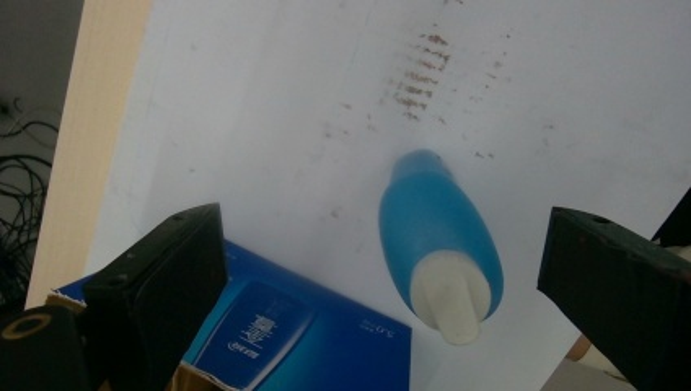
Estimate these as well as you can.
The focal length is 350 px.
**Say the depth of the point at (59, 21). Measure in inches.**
The distance from the camera to the point at (59, 21) is 43.4 inches.

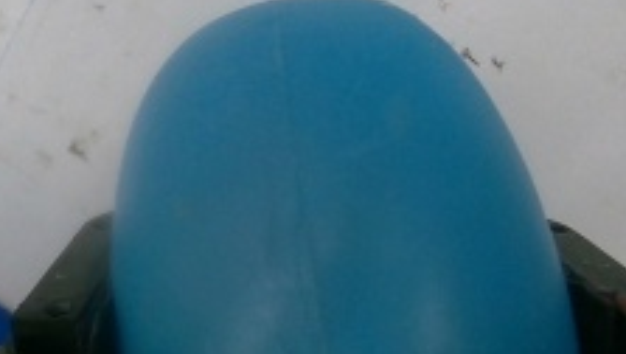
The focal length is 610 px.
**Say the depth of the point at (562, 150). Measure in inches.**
The distance from the camera to the point at (562, 150) is 9.0 inches.

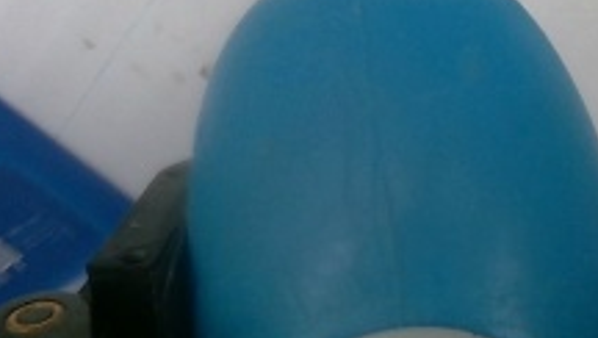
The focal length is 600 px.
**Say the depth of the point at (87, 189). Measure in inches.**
The distance from the camera to the point at (87, 189) is 11.3 inches.

